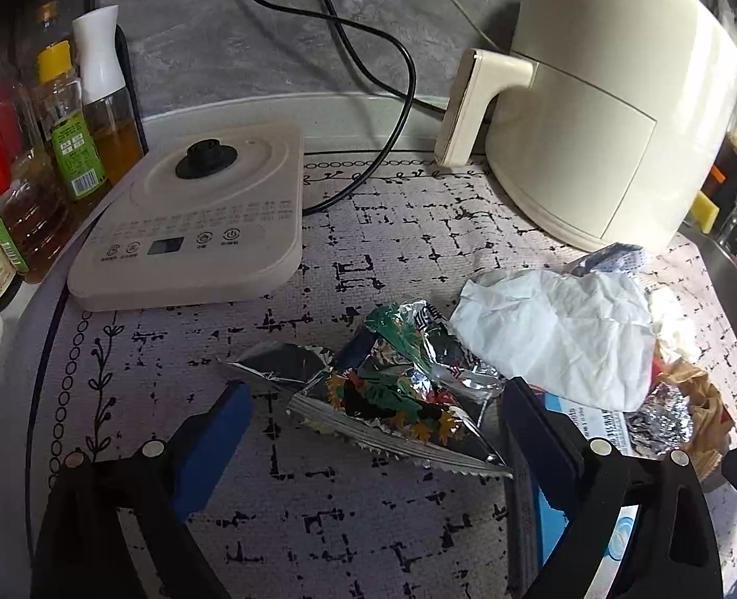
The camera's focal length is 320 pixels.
| additional distance the cream air fryer seen at (612, 115) beyond the shiny foil snack wrapper seen at (403, 397) | 3 cm |
| measured depth of the blue-and-white medicine box seen at (596, 424) | 12 cm |
| Distance (point (476, 368), the blue-and-white medicine box seen at (596, 424)) | 7 cm |
| lens-to-crumpled white tissue seen at (559, 329) distance | 14 cm |
| depth reading for point (545, 230) | 24 cm |
| camera depth of point (366, 49) | 27 cm |
